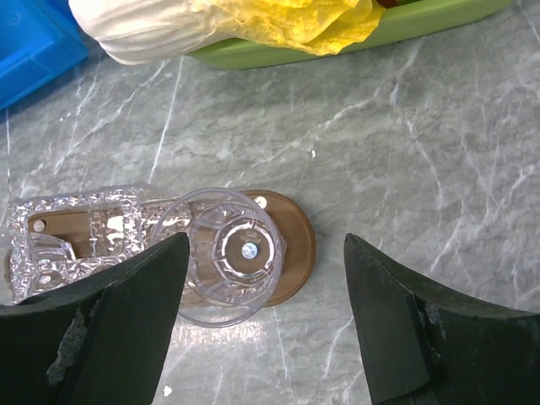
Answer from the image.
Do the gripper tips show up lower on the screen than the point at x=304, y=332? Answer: No.
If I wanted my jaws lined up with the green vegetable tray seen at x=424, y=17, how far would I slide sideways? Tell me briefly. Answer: Looks like 4.5 inches to the right.
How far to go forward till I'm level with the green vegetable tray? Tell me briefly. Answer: 7.2 inches.
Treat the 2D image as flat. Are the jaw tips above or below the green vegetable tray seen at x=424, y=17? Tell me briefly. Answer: In the 2D image, the jaw tips are below the green vegetable tray seen at x=424, y=17.
